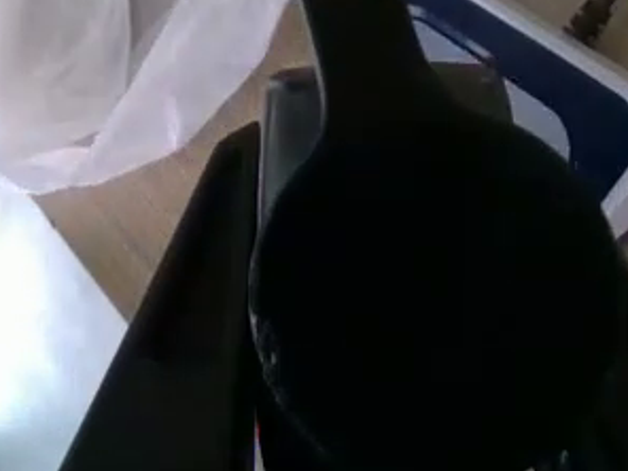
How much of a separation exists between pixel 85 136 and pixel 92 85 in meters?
0.035

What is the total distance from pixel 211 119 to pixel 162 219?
53mm

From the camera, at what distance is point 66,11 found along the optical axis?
1.110ft

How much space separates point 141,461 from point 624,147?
13.0 cm

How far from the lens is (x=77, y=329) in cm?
159.1

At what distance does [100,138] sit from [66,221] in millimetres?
105

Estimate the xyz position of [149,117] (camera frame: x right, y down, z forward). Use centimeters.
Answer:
(-6.5, -4.7, 26.9)

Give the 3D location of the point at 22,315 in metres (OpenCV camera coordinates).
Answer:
(-0.714, 0.192, 1.695)

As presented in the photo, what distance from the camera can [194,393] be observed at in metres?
0.079

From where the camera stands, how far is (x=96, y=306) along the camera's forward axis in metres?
1.540

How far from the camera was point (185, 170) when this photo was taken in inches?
12.16

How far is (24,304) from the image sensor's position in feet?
5.547

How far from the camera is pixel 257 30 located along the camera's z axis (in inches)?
10.22

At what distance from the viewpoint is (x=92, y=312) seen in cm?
154.7

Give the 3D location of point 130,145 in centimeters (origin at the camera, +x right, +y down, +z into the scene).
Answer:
(-7.6, -3.7, 28.1)

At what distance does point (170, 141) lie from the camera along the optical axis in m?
0.297
